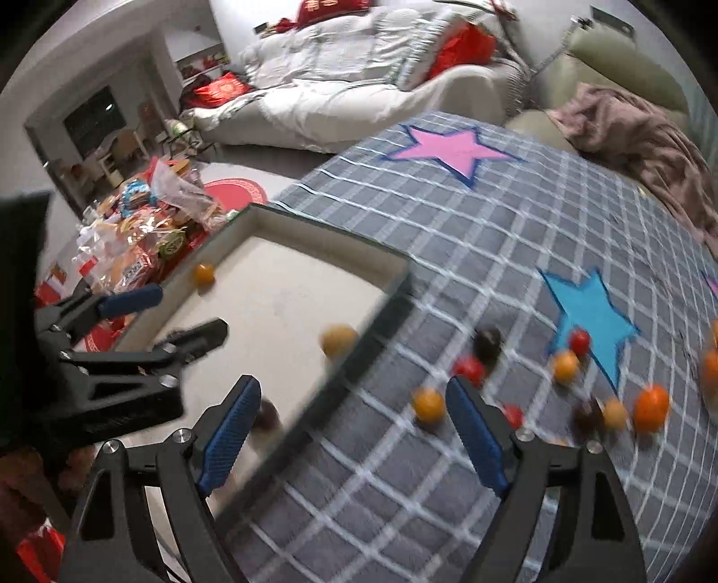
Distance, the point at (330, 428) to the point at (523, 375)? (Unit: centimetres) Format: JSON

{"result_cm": 14.4}

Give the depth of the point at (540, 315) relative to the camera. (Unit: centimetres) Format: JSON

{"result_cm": 19.1}

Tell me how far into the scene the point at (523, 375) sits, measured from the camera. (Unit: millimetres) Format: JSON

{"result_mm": 170}

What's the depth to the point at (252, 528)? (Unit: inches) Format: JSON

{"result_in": 5.5}

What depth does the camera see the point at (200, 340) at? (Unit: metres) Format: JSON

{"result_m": 0.138}

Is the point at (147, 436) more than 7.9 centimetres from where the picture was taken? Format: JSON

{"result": true}

